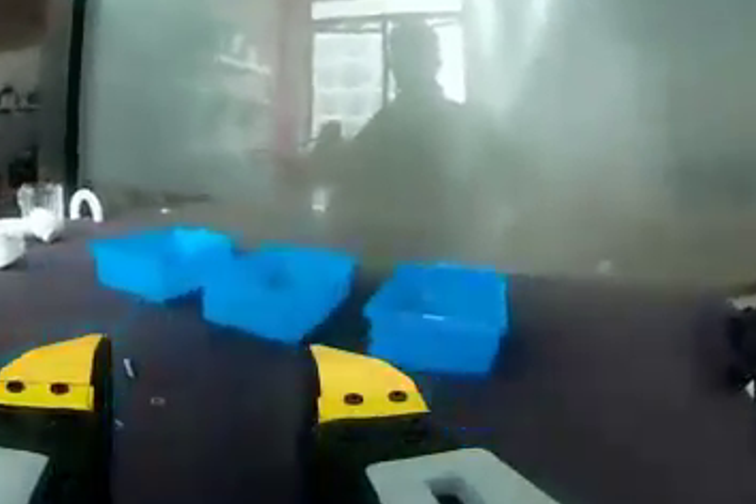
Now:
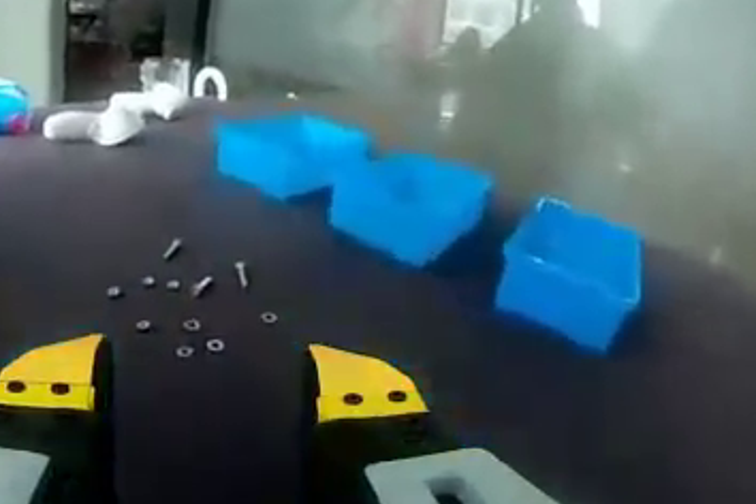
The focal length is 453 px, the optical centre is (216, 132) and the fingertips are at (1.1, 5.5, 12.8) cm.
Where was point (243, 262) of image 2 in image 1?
[129, 359]
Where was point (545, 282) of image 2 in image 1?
[413, 332]
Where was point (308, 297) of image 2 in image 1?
[192, 381]
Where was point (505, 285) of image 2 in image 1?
[375, 342]
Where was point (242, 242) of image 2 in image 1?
[126, 342]
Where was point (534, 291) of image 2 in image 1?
[405, 341]
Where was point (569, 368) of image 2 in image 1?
[452, 396]
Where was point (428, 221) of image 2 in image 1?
[299, 302]
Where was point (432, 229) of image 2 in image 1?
[304, 309]
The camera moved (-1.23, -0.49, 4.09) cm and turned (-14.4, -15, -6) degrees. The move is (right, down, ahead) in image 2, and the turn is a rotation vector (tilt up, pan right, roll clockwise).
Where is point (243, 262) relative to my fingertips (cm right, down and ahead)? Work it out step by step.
Match in image 1: (129, 359)
Lens distortion: too large to triangulate
Depth: about 34.2 cm
Right of the camera: about 2.1 cm
Down from the camera: about 10.1 cm
Offset = (right, down, depth) - fingertips = (2.1, 10.1, 34.2) - (1.1, 5.5, 12.8) = (1.0, 4.6, 21.4) cm
Would the fingertips close on that exact spot? no
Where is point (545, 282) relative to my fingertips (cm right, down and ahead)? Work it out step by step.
Match in image 1: (413, 332)
Lens distortion: significant, but it mostly cancels in the depth
Corrected for the turn = (413, 332) rotated by (14.4, 15, 6) degrees = (531, 253)
Disparity in y = 253 - 282 = -29 px
Pixels from centre = 253 - 132 = 121 px
Depth = (focal length * move down - pixels from centre * move ahead) / disparity = (453 * (-0.49) - 121 * 4.09) / (-29) = (-221.97 - 494.89) / (-29) = -716.86 / (-29) = 24.7 cm
Right of the camera: about 23.4 cm
Down from the camera: about 10.7 cm
Offset = (right, down, depth) - fingertips = (23.4, 10.7, 24.7) - (1.1, 5.5, 12.8) = (22.3, 5.2, 11.9) cm
Would the fingertips close on that exact spot? no
